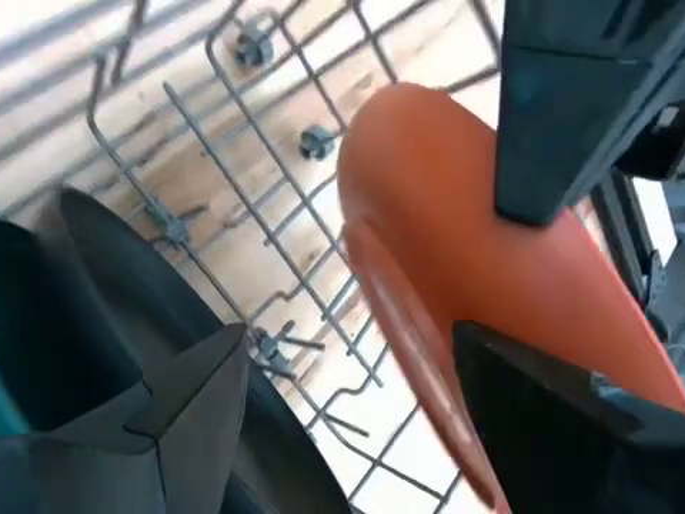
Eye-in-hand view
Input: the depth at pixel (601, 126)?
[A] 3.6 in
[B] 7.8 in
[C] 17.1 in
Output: [A] 3.6 in
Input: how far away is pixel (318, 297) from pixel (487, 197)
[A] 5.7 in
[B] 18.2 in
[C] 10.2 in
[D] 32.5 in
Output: [C] 10.2 in
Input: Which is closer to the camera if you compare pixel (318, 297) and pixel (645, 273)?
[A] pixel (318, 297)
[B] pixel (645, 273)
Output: [A] pixel (318, 297)
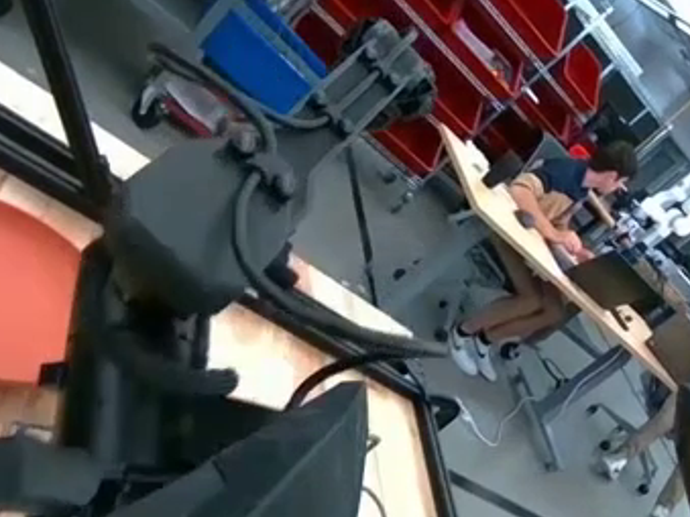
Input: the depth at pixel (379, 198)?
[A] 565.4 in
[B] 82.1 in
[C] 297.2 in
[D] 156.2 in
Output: [D] 156.2 in
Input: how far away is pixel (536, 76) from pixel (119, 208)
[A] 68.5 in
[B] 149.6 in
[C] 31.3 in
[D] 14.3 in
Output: [B] 149.6 in
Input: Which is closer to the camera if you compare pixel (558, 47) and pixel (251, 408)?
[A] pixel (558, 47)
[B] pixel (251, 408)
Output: [B] pixel (251, 408)
